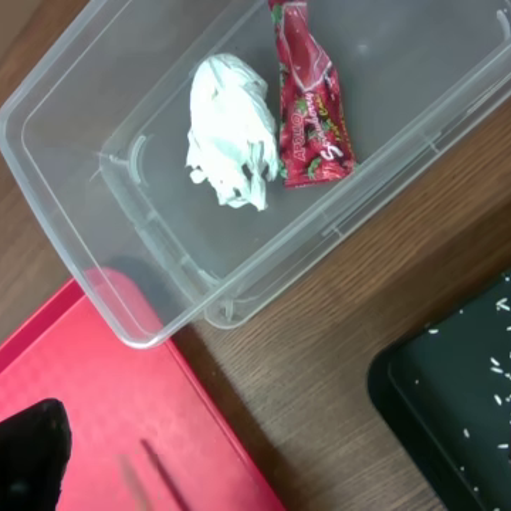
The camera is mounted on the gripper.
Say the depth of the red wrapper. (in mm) 311 millimetres
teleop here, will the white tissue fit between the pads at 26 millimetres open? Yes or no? no
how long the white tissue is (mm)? 101 millimetres
